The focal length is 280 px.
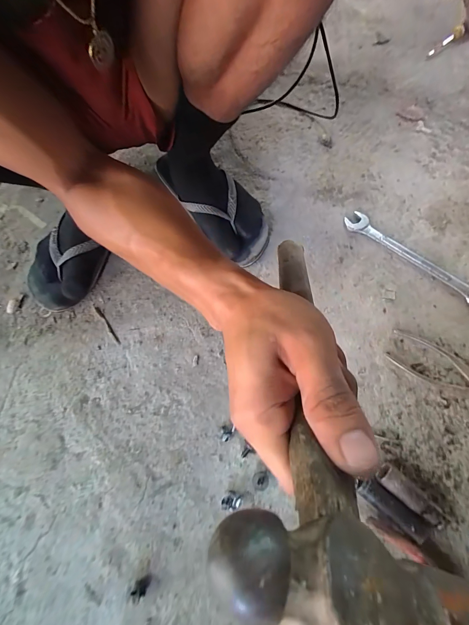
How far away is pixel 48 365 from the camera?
404mm

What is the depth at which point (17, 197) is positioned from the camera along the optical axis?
0.50 m

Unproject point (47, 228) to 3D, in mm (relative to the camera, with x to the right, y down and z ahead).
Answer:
(-319, -143, 485)

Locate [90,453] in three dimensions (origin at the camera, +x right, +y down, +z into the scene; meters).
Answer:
(-0.183, 0.179, 0.362)

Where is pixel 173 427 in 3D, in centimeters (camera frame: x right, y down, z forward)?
(-8.0, 15.0, 37.2)

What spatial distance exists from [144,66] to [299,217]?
0.29m

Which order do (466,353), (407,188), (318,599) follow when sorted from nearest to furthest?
(318,599) < (466,353) < (407,188)

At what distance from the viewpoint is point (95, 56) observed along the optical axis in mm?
202

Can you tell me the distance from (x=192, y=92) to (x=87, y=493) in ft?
1.57

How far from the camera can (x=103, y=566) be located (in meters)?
0.32

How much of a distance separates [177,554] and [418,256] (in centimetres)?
51.3

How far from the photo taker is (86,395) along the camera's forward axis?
0.39 meters

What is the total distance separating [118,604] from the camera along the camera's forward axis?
30.6 centimetres

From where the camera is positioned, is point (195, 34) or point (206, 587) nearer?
point (195, 34)

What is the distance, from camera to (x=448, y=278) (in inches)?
16.40

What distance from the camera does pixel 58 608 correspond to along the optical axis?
30.8cm

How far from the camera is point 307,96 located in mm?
584

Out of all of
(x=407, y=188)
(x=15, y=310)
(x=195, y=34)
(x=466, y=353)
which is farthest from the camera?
(x=407, y=188)

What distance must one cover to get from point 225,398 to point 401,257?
1.123 ft

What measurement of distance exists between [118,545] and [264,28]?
0.52 metres

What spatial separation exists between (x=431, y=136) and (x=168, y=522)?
75.6 cm

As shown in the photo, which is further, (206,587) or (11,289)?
(11,289)

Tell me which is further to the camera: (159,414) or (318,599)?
(159,414)
